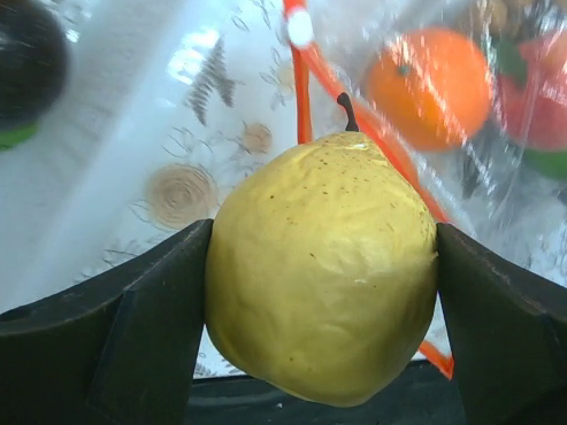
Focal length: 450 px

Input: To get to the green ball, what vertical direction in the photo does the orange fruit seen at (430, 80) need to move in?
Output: down
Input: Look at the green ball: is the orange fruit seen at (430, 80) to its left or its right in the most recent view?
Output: left
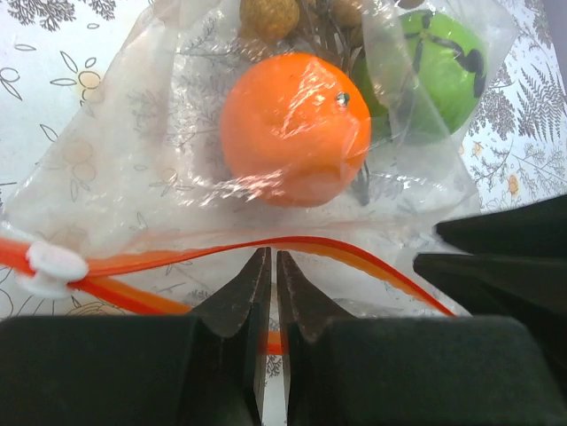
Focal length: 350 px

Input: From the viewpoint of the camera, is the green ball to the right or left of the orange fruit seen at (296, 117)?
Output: right
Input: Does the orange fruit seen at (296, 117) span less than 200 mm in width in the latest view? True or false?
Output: true
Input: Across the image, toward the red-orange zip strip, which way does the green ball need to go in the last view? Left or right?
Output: left
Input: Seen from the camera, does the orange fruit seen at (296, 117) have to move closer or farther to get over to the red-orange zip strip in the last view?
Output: farther
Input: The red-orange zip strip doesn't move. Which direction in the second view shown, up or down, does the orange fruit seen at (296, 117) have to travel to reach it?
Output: down
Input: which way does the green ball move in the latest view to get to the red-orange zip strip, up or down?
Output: down
